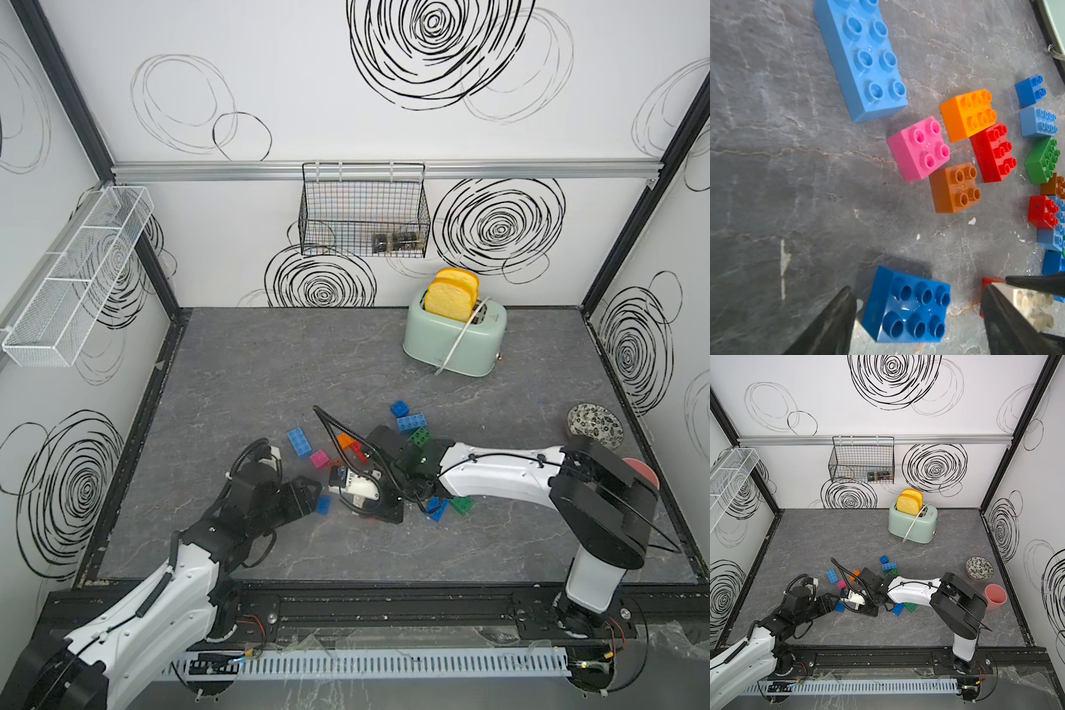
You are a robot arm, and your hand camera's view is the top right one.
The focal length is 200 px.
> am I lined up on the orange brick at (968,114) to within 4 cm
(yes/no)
No
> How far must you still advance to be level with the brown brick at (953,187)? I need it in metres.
0.064 m
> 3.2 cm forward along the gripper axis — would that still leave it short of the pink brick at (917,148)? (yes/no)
Yes
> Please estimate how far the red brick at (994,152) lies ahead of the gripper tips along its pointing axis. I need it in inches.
4.4 in
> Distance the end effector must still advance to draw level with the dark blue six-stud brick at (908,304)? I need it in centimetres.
0.6 cm
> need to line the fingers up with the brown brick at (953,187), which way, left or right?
Right
